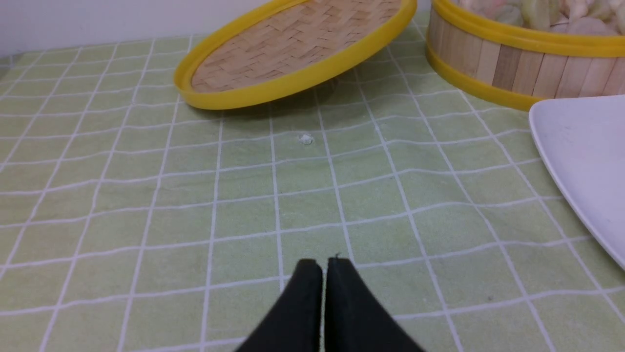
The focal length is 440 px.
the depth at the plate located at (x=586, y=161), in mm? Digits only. 343
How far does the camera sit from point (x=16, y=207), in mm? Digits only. 358
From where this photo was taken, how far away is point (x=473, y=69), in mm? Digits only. 423
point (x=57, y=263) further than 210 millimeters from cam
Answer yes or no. Yes.
